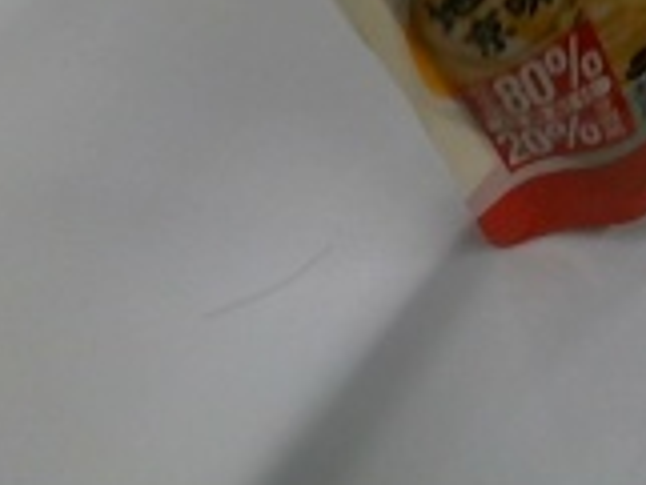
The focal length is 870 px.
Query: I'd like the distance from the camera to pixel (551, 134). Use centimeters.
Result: 15.5 cm
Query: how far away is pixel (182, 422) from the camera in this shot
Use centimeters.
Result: 16.3 cm
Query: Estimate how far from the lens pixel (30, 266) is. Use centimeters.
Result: 18.3 cm
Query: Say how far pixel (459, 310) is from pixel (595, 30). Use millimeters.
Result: 60 mm
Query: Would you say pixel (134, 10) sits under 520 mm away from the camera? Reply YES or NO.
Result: YES
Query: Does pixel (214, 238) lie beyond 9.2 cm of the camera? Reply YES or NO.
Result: YES
